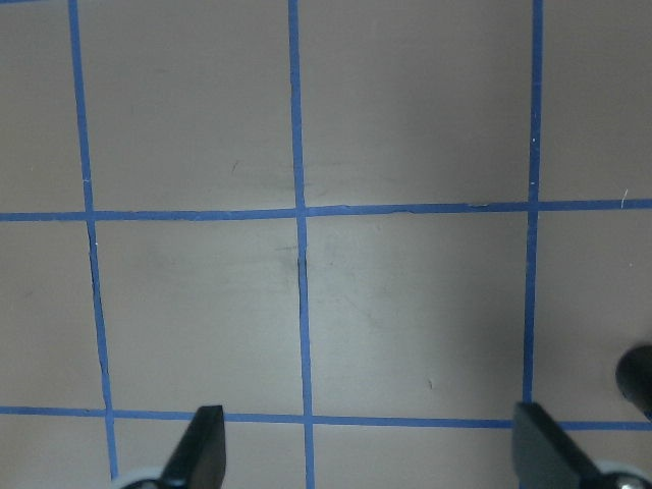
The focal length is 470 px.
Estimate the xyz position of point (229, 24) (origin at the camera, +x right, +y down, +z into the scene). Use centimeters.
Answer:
(-10.4, -22.6, 48.7)

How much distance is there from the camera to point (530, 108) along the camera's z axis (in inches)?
18.44

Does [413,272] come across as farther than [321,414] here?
No

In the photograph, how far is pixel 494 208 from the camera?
0.485 meters

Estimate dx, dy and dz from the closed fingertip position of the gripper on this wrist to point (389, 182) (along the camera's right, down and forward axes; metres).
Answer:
(0.050, -0.122, 0.332)

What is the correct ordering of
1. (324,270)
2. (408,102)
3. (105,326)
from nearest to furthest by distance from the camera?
(408,102), (324,270), (105,326)

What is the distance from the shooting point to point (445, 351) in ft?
1.677

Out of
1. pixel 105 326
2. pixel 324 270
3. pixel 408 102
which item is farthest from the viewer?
pixel 105 326

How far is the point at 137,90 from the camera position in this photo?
0.506 meters

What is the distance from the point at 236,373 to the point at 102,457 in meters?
0.207

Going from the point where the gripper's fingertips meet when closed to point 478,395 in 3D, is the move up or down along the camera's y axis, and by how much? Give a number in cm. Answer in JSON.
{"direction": "down", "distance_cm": 10.8}

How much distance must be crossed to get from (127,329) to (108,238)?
0.351 feet

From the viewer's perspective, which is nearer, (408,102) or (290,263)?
(408,102)

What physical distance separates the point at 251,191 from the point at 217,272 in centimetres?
9.9

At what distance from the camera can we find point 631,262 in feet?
1.571

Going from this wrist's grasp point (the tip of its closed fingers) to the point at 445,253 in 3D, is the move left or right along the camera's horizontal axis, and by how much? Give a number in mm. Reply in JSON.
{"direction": "right", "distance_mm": 110}

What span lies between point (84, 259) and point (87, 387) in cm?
15.6

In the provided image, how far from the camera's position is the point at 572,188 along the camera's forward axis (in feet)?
1.558

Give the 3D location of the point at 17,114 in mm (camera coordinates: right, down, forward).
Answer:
(-349, -144, 523)

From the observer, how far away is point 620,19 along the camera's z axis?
1.473ft

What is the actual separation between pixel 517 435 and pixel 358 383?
15.63 inches

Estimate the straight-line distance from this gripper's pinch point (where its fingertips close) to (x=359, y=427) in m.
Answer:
0.402

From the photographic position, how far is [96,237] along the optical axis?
53.5cm

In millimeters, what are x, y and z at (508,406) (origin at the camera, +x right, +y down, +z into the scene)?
(194, 178, 512)

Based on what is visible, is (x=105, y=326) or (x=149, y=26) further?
(x=105, y=326)

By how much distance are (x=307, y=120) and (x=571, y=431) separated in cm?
43.8

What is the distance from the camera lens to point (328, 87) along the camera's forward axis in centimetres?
48.5
